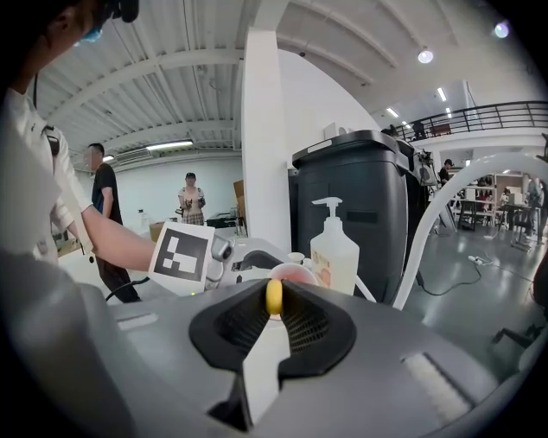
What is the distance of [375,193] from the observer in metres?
0.398

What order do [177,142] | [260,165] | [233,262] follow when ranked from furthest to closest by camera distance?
[177,142] > [260,165] > [233,262]

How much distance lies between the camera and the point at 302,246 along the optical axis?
0.764 meters

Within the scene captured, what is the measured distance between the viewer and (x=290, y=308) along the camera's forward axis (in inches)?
3.28

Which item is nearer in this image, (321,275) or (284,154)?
(321,275)

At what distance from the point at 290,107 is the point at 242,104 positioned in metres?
1.391

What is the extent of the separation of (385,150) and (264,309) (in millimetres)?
589

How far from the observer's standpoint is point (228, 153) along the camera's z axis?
3.534 metres

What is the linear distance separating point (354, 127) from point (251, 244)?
2879 millimetres

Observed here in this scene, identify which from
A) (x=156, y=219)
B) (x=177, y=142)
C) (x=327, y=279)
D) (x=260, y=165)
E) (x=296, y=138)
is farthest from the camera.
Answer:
(x=156, y=219)

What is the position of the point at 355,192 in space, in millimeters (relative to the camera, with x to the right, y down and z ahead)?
(319, -104, 453)

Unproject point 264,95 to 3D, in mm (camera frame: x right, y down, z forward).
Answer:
(-60, -742, 602)

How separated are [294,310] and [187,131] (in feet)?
11.723

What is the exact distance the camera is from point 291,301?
3.26 inches

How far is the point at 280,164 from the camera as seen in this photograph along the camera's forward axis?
0.699 metres

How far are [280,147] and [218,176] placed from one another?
11.399 ft

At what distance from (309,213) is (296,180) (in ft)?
0.834

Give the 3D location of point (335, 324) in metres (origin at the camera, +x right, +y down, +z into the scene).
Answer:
(0.026, 0.045, 0.044)

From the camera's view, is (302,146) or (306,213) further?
(302,146)

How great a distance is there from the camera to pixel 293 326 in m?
0.080

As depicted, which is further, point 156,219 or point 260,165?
point 156,219

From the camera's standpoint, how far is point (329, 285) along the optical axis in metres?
0.228

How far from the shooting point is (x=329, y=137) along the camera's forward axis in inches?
66.38
